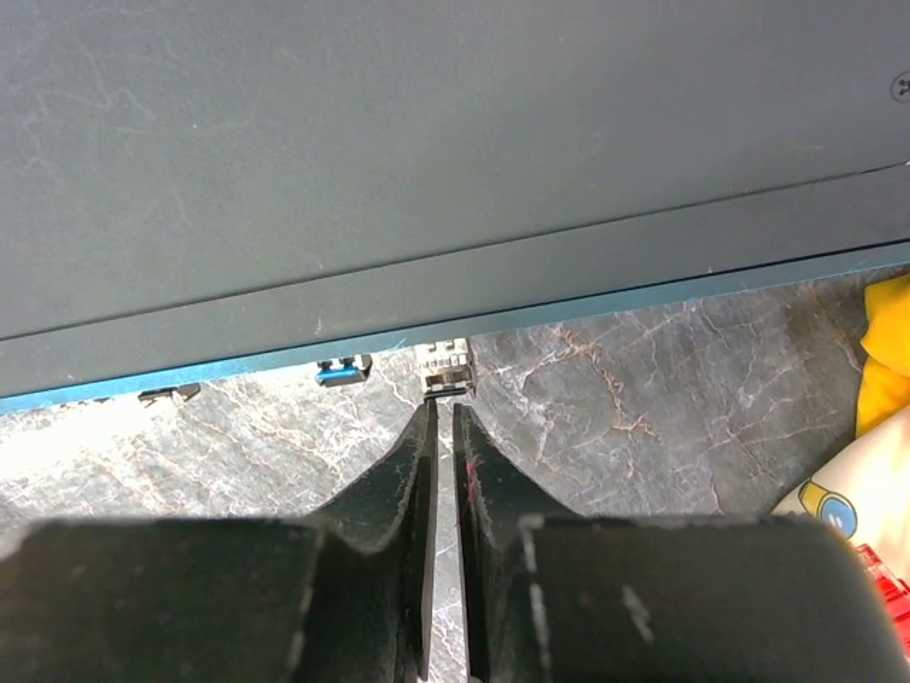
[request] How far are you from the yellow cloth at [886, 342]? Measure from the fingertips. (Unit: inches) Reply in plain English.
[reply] The gap between the jaw tips and the yellow cloth is about 4.3 inches.
